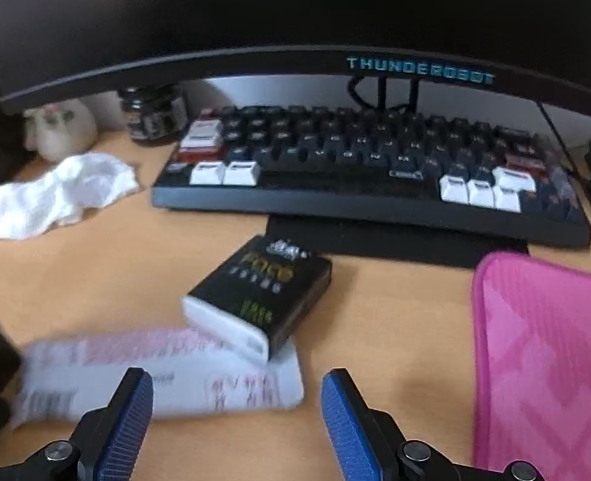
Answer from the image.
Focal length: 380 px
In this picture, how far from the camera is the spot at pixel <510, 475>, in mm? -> 65 millimetres
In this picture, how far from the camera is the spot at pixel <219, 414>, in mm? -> 158 millimetres
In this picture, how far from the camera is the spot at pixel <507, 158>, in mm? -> 256 millimetres
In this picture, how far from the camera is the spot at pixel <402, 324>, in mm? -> 192 millimetres
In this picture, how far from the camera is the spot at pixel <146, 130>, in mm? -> 346 millimetres
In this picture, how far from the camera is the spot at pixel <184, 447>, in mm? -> 145 millimetres
